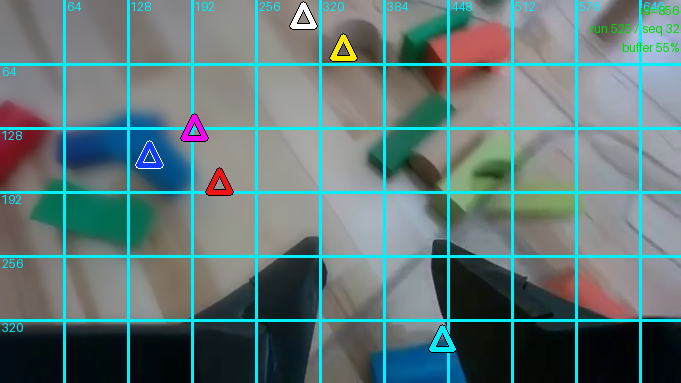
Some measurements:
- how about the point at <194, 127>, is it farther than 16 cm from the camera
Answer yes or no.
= Yes.
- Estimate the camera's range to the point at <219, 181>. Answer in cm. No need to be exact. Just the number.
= 26
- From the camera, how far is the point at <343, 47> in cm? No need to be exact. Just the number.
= 30
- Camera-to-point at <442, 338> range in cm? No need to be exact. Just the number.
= 21
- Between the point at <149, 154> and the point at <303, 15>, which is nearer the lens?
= point at <149, 154>
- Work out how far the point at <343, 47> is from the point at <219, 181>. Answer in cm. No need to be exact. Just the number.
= 15
